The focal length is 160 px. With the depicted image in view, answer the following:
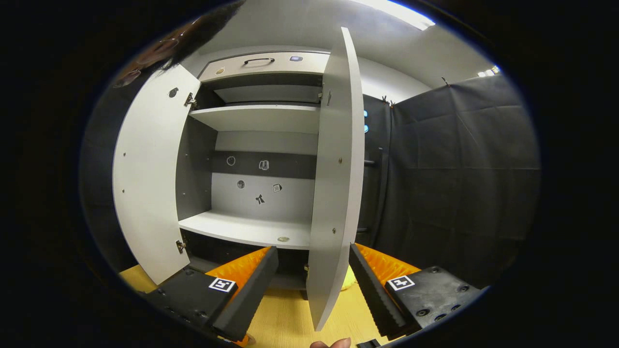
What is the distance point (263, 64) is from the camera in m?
0.391

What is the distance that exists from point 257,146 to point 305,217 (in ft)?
1.494

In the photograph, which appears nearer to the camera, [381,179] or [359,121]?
[359,121]

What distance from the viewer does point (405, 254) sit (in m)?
0.811

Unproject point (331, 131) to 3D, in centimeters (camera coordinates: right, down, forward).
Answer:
(3.6, -9.4, 26.4)

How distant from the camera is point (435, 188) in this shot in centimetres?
72.7

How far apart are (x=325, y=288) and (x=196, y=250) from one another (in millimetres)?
610

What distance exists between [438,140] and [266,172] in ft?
3.474

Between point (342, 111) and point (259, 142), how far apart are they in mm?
594

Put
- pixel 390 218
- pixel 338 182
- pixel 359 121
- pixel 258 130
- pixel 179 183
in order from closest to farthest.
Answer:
pixel 359 121 → pixel 338 182 → pixel 179 183 → pixel 258 130 → pixel 390 218

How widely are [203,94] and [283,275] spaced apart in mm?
901

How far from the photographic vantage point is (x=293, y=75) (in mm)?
428

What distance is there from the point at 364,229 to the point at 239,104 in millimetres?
1279

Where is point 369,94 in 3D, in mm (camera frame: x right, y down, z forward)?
(554, -891, 1201)

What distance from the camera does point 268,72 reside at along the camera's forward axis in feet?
1.325

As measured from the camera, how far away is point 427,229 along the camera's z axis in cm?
71.9

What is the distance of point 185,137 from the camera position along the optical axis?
413 mm

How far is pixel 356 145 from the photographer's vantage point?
15.5cm

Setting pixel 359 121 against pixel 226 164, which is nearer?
pixel 359 121

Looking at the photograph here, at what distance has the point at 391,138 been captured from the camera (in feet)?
3.810

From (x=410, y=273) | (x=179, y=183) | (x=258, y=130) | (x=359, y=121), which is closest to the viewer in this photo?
(x=410, y=273)

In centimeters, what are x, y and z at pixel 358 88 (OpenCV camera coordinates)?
(5.9, -12.5, 15.6)

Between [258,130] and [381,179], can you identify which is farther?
[381,179]
